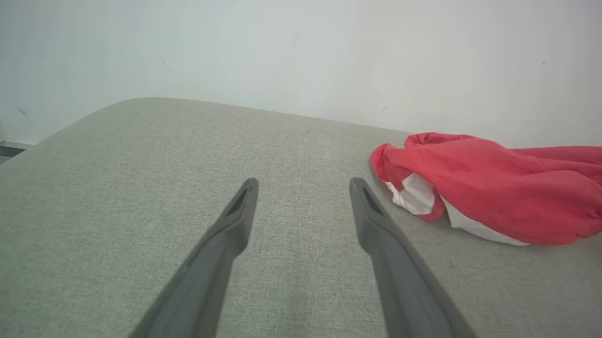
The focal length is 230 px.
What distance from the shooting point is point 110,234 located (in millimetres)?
181

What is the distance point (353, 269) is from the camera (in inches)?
7.39

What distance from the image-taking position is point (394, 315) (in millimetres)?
65

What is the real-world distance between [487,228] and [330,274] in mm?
172

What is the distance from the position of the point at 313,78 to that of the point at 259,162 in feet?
1.289

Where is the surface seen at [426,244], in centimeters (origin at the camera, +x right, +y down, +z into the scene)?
(12.0, 6.4, 21.7)

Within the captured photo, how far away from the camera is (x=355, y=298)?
0.562ft

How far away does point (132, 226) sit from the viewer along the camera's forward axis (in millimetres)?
188

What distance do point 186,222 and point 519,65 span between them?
83.0cm

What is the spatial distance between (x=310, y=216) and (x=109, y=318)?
0.166m

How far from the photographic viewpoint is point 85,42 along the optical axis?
1.715 feet

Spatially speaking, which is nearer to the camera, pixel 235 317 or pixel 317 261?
pixel 235 317

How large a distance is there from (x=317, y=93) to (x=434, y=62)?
0.994 feet

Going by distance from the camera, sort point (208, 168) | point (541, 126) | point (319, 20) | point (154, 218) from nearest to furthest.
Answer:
point (154, 218)
point (208, 168)
point (319, 20)
point (541, 126)

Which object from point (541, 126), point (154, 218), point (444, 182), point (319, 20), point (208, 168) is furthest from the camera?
point (541, 126)

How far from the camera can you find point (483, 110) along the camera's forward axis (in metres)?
0.627

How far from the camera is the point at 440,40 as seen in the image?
0.534m

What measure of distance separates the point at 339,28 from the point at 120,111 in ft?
1.583

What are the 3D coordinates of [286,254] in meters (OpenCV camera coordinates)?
(-0.013, 0.064, 0.189)

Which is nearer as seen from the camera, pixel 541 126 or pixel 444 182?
pixel 444 182

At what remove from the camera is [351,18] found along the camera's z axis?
20.07 inches

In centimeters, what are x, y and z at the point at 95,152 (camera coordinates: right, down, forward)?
(-24.8, -3.2, 26.1)

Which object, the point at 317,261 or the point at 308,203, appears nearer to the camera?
the point at 317,261
